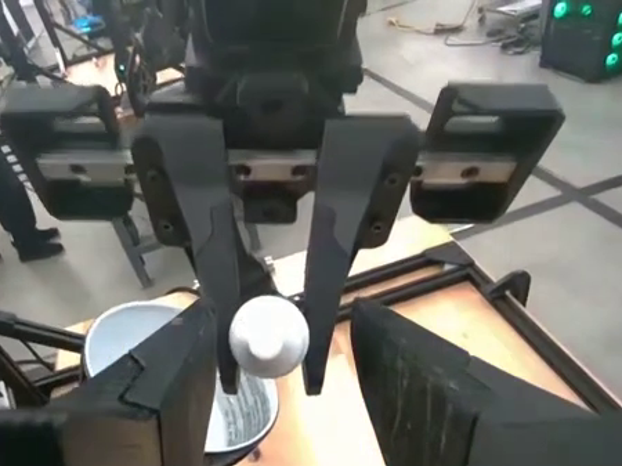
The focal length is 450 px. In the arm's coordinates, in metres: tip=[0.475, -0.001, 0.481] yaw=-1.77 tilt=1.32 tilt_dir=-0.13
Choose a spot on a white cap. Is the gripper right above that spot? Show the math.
White cap: at (267, 336)
Going straight down, the gripper lands at: (289, 326)
Offset right in the image ≈ -0.005 m
Offset up in the image ≈ -0.003 m
Image right, in the arm's axes = (cos(yaw), sin(yaw)) = (cos(-1.77), sin(-1.77)) = (-0.198, -0.980)
Image up, in the arm's axes = (-sin(yaw), cos(yaw)) = (0.980, -0.198)
Move = offset right · image right + offset up · image up = -0.005 · (-0.198, -0.980) + (-0.003) · (0.980, -0.198) = (-0.002, 0.005) m
Goal = tip + move = (0.475, -0.001) + (-0.002, 0.005) = (0.473, 0.004) m
Distance to move = √((-0.002)² + 0.005²) = 0.005 m
Lined up (within 0.02 m)? 0.005 < 0.02, so yes
